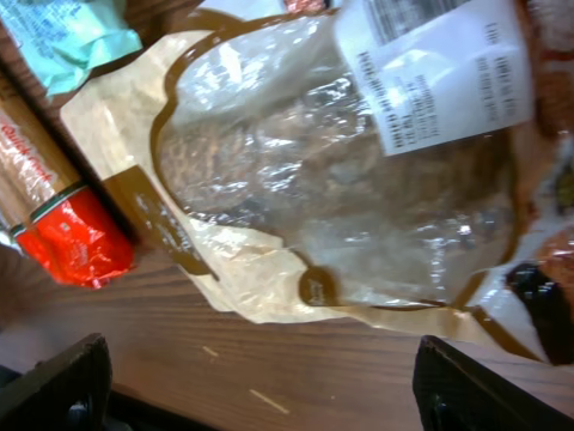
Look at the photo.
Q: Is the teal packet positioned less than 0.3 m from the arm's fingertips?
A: yes
